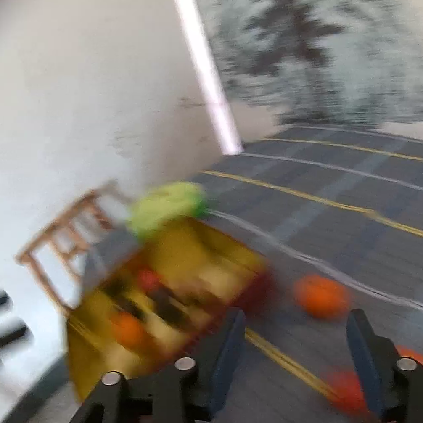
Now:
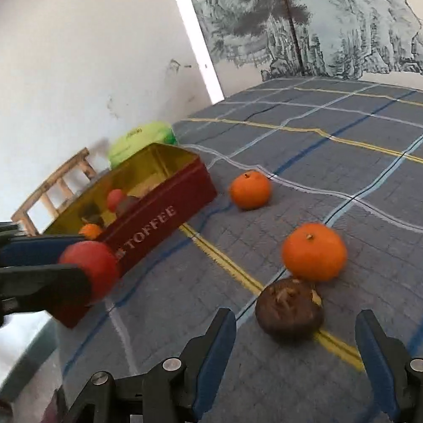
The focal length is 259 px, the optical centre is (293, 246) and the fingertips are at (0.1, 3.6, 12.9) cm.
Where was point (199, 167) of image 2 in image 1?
[262, 274]
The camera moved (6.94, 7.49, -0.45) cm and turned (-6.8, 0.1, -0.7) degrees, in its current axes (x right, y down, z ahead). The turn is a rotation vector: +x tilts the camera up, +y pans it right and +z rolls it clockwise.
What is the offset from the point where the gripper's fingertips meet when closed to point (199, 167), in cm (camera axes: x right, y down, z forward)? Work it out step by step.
Same point in image 1: (262, 274)
Lens distortion: too large to triangulate
Depth by eye ≈ 24.1 cm
Right of the camera ≈ -9.5 cm
Down from the camera ≈ -7.9 cm
From the fingertips = (right, down, depth) − fingertips = (-9.5, -7.9, 24.1) − (0.1, 3.6, 12.9) = (-9.6, -11.5, 11.2) cm
Would closing now pinch that exact spot? no
